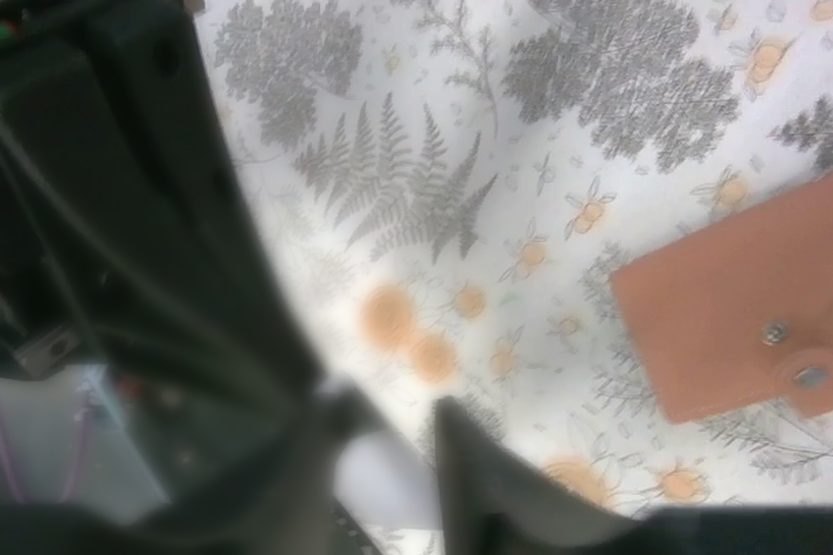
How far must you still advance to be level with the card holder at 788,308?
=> Roughly 0.076 metres.
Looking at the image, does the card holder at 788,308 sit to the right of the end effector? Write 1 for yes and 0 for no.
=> 1
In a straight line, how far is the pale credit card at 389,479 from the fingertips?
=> Roughly 0.035 metres.
